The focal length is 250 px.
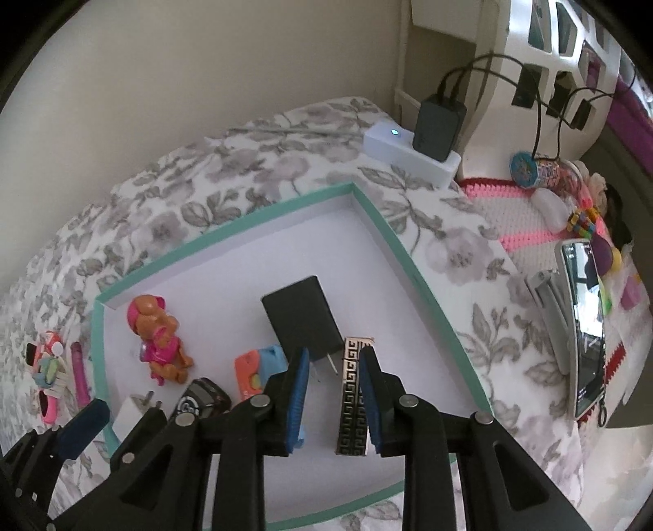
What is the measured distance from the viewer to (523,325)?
178 mm

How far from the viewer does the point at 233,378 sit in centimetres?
17.0

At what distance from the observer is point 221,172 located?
0.276 metres

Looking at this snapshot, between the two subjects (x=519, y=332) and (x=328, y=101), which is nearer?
(x=519, y=332)

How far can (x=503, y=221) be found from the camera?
0.244 meters

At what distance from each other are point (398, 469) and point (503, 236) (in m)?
0.256

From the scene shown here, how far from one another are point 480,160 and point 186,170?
40.0 centimetres

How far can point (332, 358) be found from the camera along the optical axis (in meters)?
0.171

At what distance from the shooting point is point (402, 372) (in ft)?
0.554

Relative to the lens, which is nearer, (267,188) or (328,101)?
(267,188)

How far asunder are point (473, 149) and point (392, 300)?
0.723 feet

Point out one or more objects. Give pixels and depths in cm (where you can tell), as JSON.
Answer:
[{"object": "black key fob", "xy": [204, 398], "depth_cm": 13.9}, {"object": "black charger", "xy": [302, 323], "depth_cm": 15.8}, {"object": "white plug", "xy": [133, 411], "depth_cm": 13.0}, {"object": "phone", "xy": [588, 327]}, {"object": "purple tube", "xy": [80, 376]}, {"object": "silver patterned bar", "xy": [353, 392], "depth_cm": 14.3}]

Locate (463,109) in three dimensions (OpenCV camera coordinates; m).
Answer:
(0.129, -0.174, 0.173)

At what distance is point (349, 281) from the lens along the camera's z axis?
20.2 cm

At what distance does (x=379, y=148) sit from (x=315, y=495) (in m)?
0.341

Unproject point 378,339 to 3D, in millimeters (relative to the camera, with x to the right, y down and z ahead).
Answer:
(34, 38, 180)

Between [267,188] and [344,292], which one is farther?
[267,188]

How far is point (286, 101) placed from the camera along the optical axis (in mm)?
358
